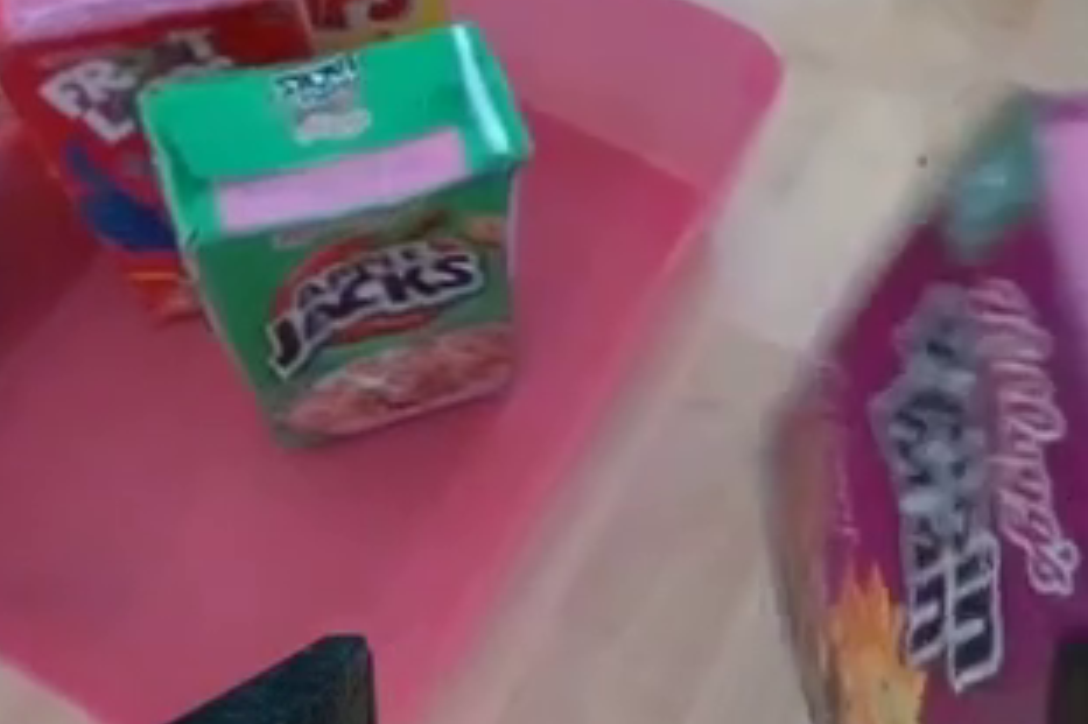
I need the width of the green carton near [337, 162].
approx. 0.072 m
